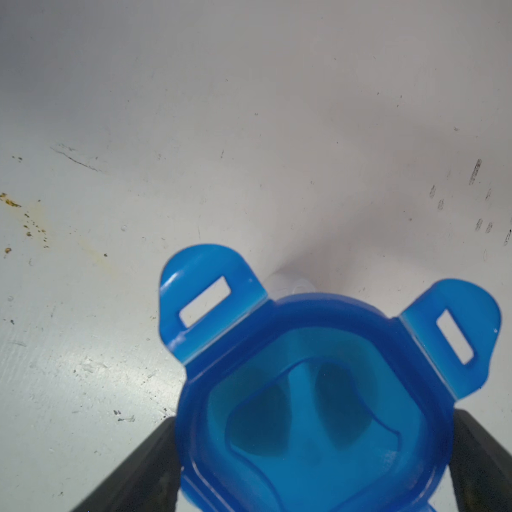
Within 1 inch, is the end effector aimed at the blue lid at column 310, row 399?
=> yes
